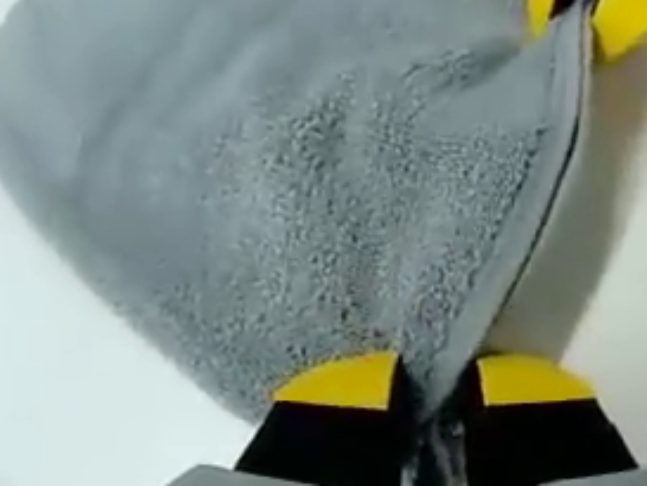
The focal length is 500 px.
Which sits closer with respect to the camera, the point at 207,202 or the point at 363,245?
the point at 363,245

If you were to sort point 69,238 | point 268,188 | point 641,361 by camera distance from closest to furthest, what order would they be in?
point 641,361 → point 268,188 → point 69,238

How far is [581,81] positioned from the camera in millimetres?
116

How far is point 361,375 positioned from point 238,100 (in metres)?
0.101

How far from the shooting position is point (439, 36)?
0.469 feet

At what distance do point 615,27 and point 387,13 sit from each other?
0.077 m

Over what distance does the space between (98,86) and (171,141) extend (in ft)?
0.193

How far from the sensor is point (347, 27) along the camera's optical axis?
6.16 inches

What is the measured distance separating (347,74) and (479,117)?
4.5 cm

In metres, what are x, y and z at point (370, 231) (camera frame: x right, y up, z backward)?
(0.013, 0.003, -0.134)

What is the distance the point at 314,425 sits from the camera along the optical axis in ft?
0.285

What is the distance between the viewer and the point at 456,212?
12.6 centimetres

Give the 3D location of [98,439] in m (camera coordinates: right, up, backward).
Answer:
(-0.092, -0.081, -0.175)

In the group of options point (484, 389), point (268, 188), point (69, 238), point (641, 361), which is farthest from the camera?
point (69, 238)

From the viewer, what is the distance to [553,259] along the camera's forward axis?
13.0 cm

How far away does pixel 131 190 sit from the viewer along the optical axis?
0.564ft

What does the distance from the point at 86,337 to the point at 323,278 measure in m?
0.114

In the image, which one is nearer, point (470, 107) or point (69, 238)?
point (470, 107)

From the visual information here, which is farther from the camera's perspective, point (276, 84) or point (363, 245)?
point (276, 84)

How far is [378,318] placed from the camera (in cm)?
12.8

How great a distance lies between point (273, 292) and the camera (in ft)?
0.464

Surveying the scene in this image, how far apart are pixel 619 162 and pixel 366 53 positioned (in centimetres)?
8.6

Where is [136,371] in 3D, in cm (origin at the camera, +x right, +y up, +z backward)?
(-7.0, -4.9, -17.4)
